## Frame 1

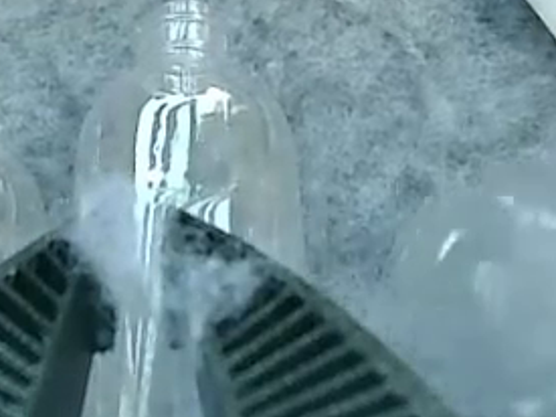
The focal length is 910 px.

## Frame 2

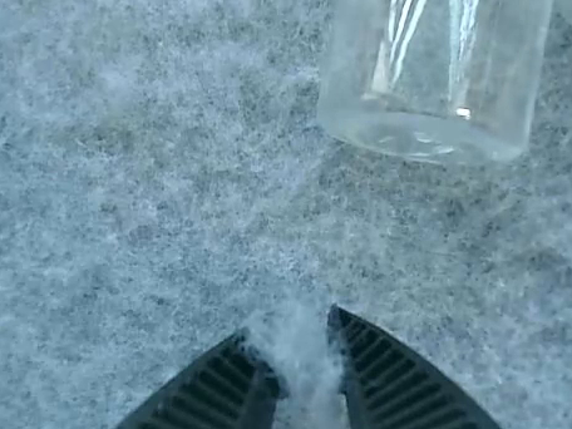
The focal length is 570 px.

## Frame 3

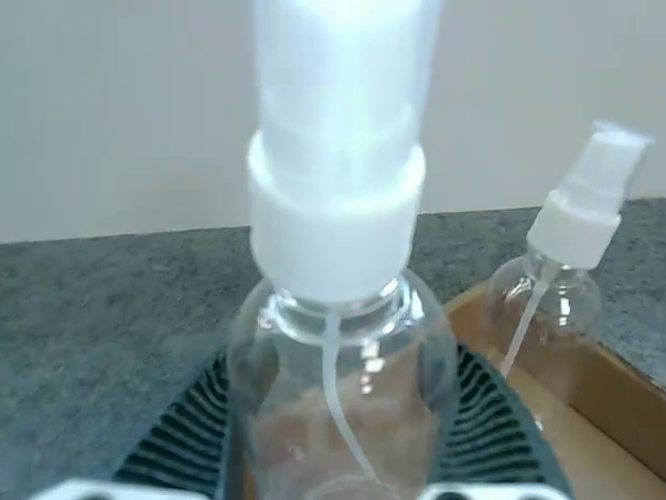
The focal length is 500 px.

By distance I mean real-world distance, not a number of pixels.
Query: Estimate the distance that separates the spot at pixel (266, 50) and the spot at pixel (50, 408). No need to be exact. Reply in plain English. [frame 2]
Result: As the crow flies, the spot at pixel (266, 50) to the spot at pixel (50, 408) is 10 cm.
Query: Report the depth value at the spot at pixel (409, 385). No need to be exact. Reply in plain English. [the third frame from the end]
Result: In camera coordinates, the spot at pixel (409, 385) has a depth of 10 cm.
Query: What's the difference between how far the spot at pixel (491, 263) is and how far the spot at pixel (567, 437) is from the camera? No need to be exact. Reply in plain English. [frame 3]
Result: Along the viewing axis, the spot at pixel (491, 263) lies beyond the spot at pixel (567, 437) by 9 cm.
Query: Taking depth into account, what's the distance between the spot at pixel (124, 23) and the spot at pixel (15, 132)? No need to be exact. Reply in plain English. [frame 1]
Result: The 3D distance between the spot at pixel (124, 23) and the spot at pixel (15, 132) comes to 4 cm.
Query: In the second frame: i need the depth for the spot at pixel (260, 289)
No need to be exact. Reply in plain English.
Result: The spot at pixel (260, 289) lies at roughly 13 cm from the camera.
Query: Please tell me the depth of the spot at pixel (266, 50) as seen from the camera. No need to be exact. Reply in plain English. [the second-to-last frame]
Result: The range from the camera to the spot at pixel (266, 50) is 14 cm.
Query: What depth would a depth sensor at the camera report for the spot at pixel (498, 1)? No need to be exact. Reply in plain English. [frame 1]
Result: From the lens, the spot at pixel (498, 1) is about 21 cm away.
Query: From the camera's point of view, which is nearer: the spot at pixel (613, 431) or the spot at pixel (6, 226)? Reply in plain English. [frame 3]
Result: Looking at the spot at pixel (613, 431) and the spot at pixel (6, 226), the camera sits closer to the spot at pixel (613, 431).
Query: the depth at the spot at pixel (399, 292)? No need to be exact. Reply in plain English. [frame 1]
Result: The spot at pixel (399, 292) sits 17 cm from the camera.
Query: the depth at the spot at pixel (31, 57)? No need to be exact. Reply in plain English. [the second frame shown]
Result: The camera depth at the spot at pixel (31, 57) is 15 cm.
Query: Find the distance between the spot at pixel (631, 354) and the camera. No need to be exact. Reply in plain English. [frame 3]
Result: Relative to the camera, the spot at pixel (631, 354) sits at a depth of 26 cm.
